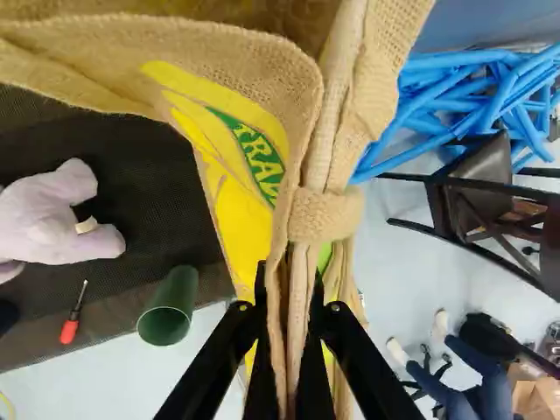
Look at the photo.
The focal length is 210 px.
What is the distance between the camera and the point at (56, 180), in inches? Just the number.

13.7

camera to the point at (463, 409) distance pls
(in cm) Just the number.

122.5

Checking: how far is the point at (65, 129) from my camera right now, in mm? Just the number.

392

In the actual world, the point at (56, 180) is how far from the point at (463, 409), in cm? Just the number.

211.1

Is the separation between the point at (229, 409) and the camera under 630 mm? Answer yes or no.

No.

